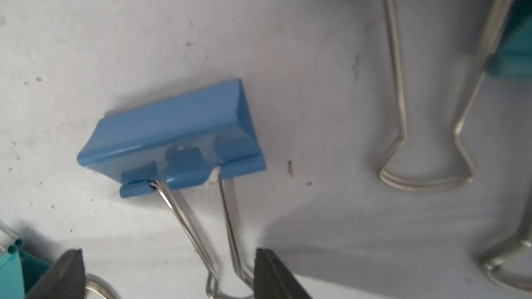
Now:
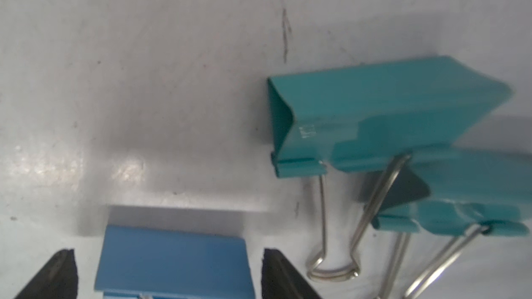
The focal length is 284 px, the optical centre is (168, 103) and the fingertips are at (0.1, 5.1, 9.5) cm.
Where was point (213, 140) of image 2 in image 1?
out of view
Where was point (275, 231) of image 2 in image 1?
[322, 102]
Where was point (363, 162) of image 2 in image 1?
out of view
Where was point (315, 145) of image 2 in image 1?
out of view
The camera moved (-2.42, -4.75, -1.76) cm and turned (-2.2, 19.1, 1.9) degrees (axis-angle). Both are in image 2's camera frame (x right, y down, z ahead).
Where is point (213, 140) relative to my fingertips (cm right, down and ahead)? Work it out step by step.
Same point in image 1: out of view, so can't triangulate
Depth ~ 9.0 cm
Right of the camera = (x - centre x) * depth / focal length = (213 - 168) * 9.0 / 284 = 1.4 cm
Down from the camera = (y - centre y) * depth / focal length = (140 - 103) * 9.0 / 284 = 1.2 cm
Offset = (right, down, depth) - fingertips = (1.4, 1.2, 9.0) - (0.1, 5.1, 9.5) = (1.3, -3.9, -0.5) cm
If I closed now, would that point be between the fingertips? no
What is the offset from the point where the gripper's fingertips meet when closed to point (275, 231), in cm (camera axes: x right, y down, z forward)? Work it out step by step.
Same point in image 1: (322, 102)
Lens distortion: small
Corrected for the turn = (322, 102) rotated by (2.2, -19.1, -1.9) degrees = (215, 89)
Parallax in y = 89 - 231 = -142 px
Pixels from centre = 89 - 103 = -14 px
Depth = (focal length * move down - pixels from centre * move ahead) / parallax = (284 * (-4.75) - (-14) * (-1.76)) / (-142) = (-1349 - 24.64) / (-142) = -1373.64 / (-142) = 9.7 cm
Right of the camera ~ 3.6 cm
Down from the camera ~ 4.0 cm
Offset = (right, down, depth) - fingertips = (3.6, 4.0, 9.7) - (0.1, 5.1, 9.5) = (3.5, -1.1, 0.2) cm
If I closed now, would that point be between the fingertips? maybe
